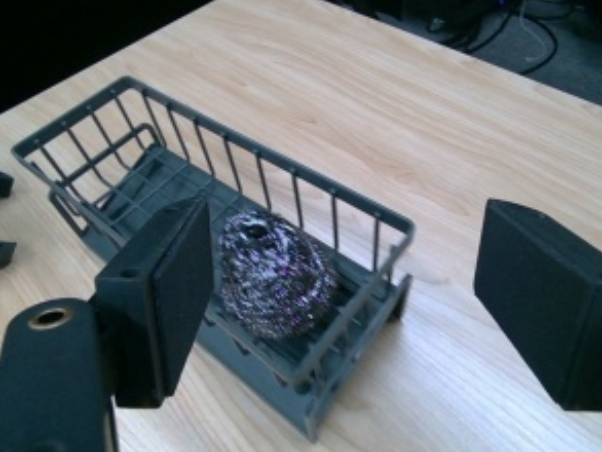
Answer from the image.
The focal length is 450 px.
Point to the steel scourer. Answer in JSON.
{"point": [274, 274]}
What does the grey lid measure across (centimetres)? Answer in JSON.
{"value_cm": null}
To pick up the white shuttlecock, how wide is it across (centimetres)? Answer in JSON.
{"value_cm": null}
